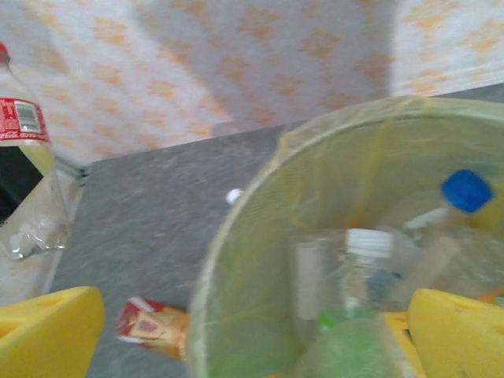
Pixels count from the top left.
How far would the fingers have to move in a straight line to touch the red-and-orange bottle located at [150, 327]? In cm, please.
44.2 cm
